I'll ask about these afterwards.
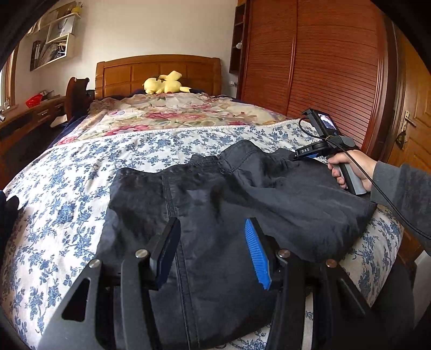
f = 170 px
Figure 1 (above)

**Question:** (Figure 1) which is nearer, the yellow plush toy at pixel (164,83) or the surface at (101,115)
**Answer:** surface at (101,115)

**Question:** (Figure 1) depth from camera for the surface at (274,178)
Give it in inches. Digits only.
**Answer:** 11.8

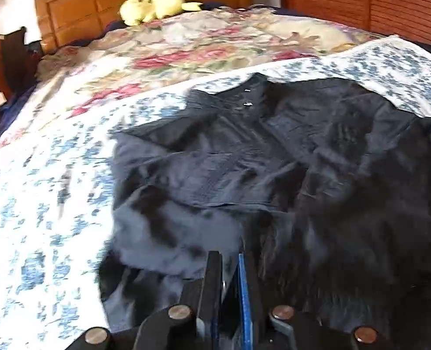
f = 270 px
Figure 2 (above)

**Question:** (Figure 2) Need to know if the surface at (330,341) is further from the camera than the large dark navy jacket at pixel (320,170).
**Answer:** No.

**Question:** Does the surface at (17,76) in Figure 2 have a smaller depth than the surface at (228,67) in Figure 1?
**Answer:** Yes.

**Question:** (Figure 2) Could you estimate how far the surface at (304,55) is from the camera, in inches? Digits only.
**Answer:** 27.1

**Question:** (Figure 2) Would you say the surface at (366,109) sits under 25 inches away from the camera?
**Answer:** Yes.

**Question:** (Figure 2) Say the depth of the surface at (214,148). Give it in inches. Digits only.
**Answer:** 15.4

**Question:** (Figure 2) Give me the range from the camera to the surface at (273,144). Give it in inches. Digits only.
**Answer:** 15.0

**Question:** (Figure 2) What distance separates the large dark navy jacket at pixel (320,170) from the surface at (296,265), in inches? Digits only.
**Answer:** 6.1

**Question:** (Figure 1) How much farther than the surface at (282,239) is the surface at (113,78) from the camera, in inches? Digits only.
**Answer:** 42.2

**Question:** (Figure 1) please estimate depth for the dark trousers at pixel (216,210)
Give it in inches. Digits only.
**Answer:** 8.4

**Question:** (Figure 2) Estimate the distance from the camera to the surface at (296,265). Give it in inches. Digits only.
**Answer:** 7.6

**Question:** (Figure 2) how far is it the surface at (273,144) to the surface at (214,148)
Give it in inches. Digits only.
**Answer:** 3.4

